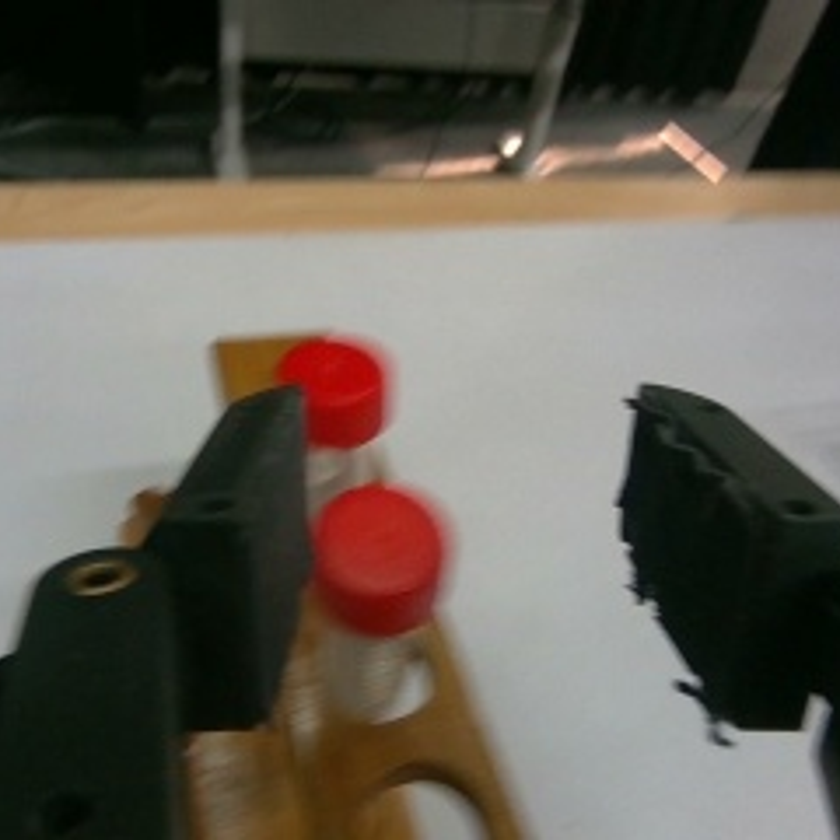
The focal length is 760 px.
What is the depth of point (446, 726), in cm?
14.0
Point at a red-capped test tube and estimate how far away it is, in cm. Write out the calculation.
Location: (379, 533)
Endpoints: (319, 599), (431, 605)
Span in the image = sqrt((431 - 319)**2 + (605 - 599)**2) = 112 px
True span ~ 1.6 cm
Distance = focal length * true span / span in the image = 760 * 1.6 / 112 = 10.9 cm
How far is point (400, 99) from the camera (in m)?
2.181
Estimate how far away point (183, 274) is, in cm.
37.4
